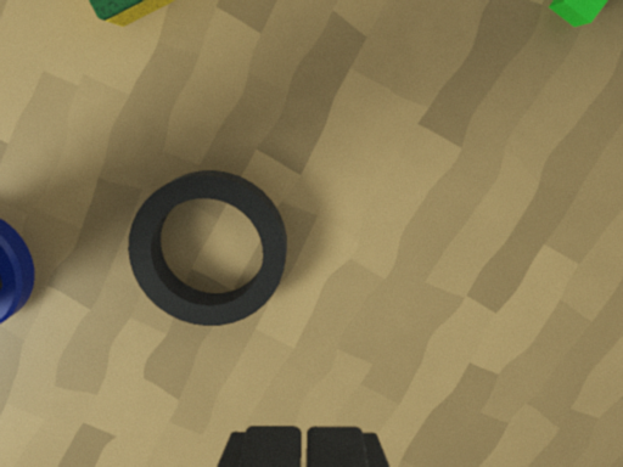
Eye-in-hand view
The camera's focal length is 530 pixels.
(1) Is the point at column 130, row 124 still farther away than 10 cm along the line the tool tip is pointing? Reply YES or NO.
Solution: YES.
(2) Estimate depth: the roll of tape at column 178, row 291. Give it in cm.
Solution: Approx. 37.3 cm.
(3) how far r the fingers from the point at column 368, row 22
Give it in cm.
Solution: Approx. 31.0 cm.
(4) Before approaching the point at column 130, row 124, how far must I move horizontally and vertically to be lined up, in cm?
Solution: 12.0 cm left, 3.5 cm up.
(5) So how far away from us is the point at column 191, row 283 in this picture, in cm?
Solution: Approx. 39.0 cm.
